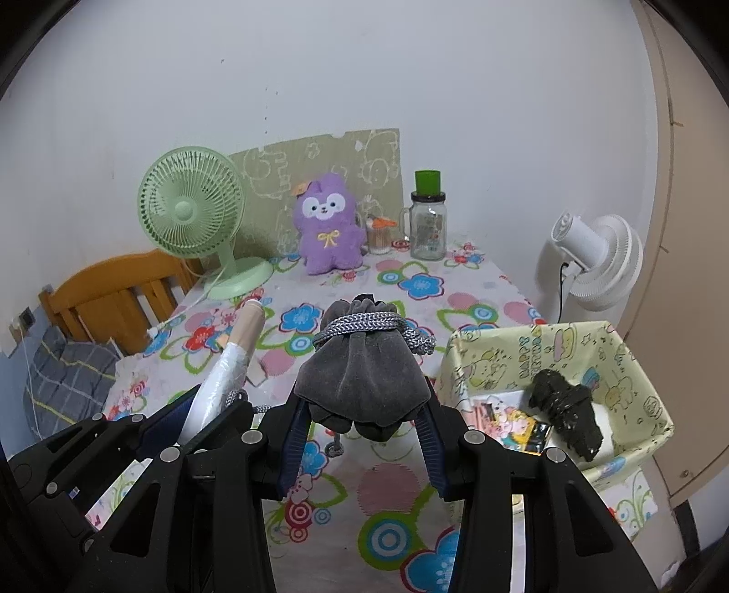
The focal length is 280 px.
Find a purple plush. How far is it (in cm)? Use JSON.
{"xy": [328, 228], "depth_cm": 54.7}
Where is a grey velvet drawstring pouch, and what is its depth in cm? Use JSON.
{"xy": [362, 379], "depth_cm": 9.7}
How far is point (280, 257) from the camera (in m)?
0.677
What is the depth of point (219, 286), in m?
0.553
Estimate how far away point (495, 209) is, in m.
0.662
